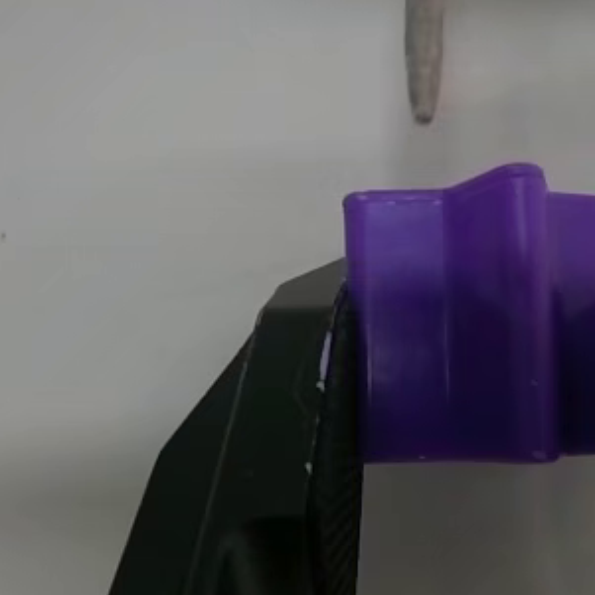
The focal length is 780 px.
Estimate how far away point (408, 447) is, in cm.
8.1
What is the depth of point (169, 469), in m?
0.063
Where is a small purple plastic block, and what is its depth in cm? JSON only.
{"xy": [493, 279], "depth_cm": 8.0}
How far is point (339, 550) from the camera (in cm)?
6.8
